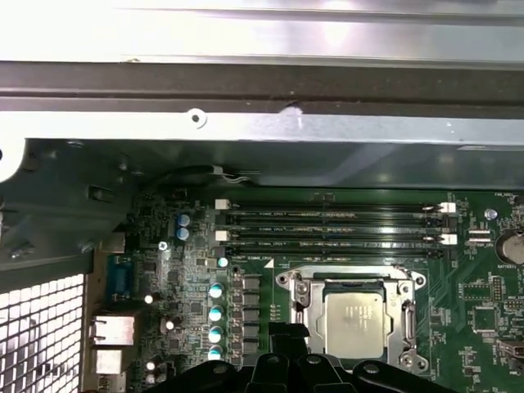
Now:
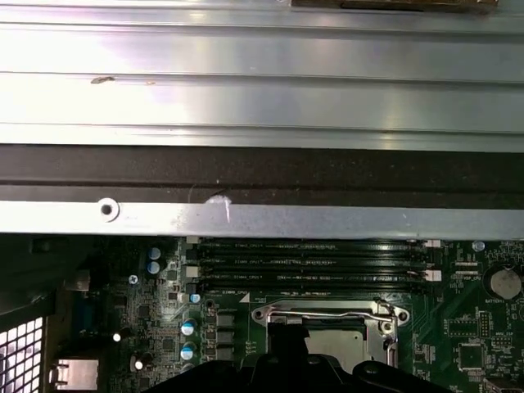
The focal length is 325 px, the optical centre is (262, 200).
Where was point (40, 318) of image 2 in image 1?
[81, 275]
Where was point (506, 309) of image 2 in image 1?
[517, 274]
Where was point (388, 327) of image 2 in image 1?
[406, 290]
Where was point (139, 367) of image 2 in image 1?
[170, 327]
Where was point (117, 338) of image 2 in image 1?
[149, 300]
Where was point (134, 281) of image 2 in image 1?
[164, 247]
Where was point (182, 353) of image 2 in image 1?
[211, 314]
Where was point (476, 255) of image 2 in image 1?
[488, 223]
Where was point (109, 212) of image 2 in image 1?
[197, 120]
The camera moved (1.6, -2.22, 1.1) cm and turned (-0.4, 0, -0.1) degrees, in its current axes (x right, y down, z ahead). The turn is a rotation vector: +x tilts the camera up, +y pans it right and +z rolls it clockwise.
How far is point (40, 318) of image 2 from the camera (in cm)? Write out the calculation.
Same point in image 1: (81, 275)
Lens distortion: small
With the camera's turn undone = (81, 275) rotated by (0.4, 0, 0.1) degrees = (81, 272)
Parallax in y = 272 - 318 = -46 px
Pixels from centre = 272 - 200 = 72 px
Depth = (focal length · move down - pixels from centre · move ahead) / parallax = (325 · (-2.22) - 72 · 1.1) / (-46) = (-721.5 - 79.2) / (-46) = -800.7 / (-46) = 17.4 cm
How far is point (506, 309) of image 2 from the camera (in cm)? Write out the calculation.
Same point in image 1: (517, 274)
Lens distortion: small
With the camera's turn undone = (517, 274) rotated by (0.4, 0, 0.1) degrees = (516, 272)
Parallax in y = 272 - 309 = -37 px
Pixels from centre = 272 - 200 = 72 px
Depth = (focal length · move down - pixels from centre · move ahead) / parallax = (325 · (-2.22) - 72 · 1.1) / (-37) = (-721.5 - 79.2) / (-37) = -800.7 / (-37) = 21.6 cm
